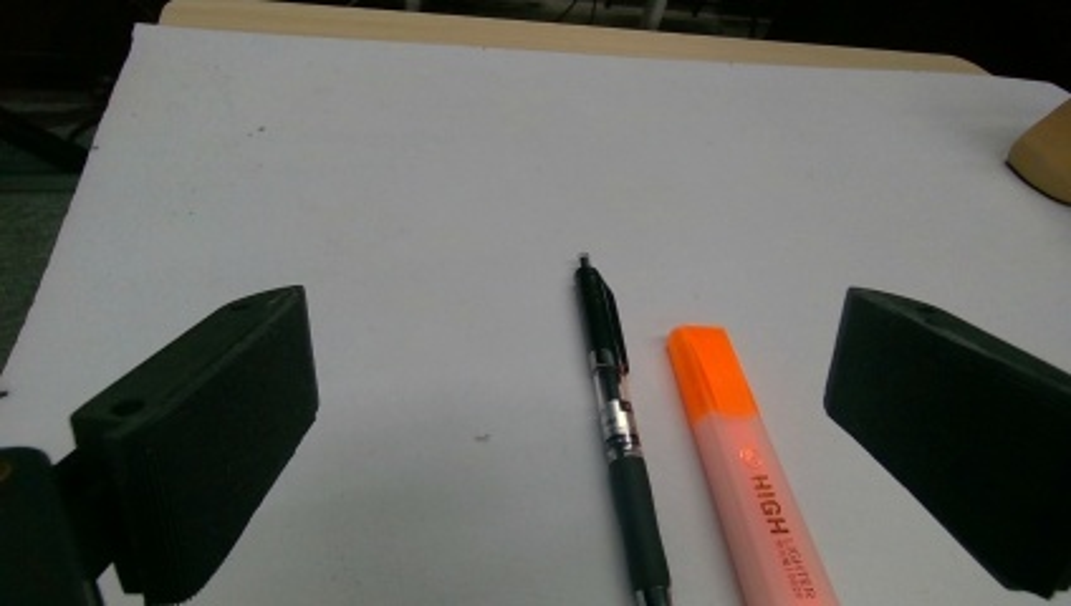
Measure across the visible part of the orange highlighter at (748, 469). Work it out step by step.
Physical span ~ 2.4 cm
Endpoints: (711, 485), (777, 458)
Apparent span = sqrt((777 - 711)**2 + (485 - 458)**2) = 71 px
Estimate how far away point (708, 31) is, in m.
2.199
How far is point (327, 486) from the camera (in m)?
0.161
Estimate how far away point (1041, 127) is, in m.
0.383
